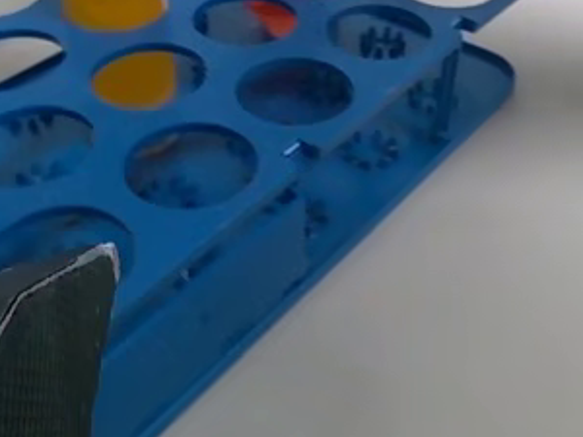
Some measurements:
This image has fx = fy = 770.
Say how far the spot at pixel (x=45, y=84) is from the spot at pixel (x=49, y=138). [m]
0.016 meters
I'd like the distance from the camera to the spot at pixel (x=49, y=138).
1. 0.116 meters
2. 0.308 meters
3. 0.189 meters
3
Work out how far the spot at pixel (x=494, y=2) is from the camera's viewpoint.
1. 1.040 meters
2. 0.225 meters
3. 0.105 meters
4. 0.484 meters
2
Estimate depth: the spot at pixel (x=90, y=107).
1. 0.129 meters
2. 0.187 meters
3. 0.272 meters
2
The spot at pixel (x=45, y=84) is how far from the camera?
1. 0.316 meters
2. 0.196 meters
2
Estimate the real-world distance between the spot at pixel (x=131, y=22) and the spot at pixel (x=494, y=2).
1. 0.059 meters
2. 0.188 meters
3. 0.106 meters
3
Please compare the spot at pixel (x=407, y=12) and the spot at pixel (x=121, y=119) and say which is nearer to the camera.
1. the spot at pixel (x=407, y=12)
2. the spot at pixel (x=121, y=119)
2
